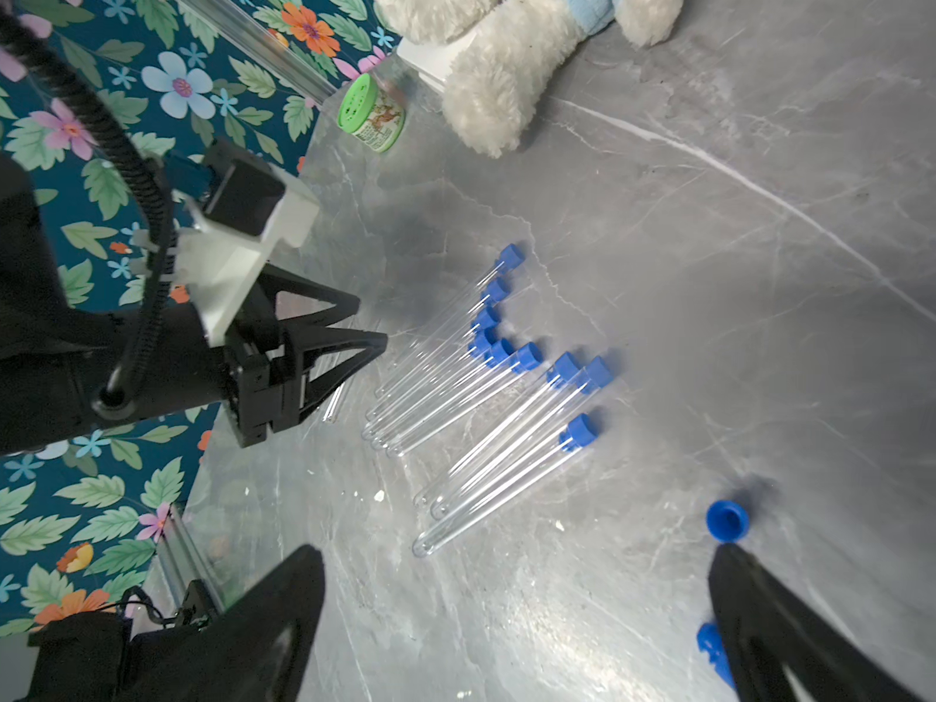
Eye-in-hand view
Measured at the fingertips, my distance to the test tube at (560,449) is 14.3 cm.
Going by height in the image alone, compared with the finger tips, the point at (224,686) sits lower.
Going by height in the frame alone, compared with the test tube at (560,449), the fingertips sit lower.
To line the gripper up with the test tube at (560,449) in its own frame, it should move 3.1 cm to the right and 7.0 cm down.
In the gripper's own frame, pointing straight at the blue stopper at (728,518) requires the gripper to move down.
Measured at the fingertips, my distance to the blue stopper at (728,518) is 12.1 cm.
